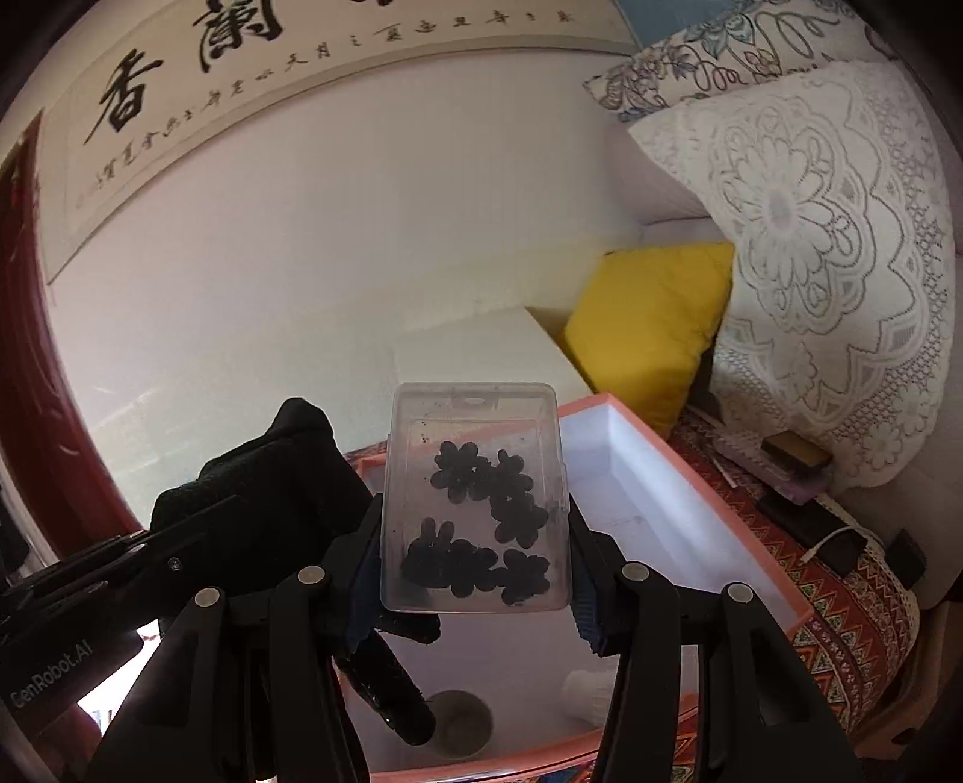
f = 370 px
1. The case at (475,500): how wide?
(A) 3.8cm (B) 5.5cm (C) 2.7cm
B
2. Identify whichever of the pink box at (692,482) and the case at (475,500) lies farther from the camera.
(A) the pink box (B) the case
A
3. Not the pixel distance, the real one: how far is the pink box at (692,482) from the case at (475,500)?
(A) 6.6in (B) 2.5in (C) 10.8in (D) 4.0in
C
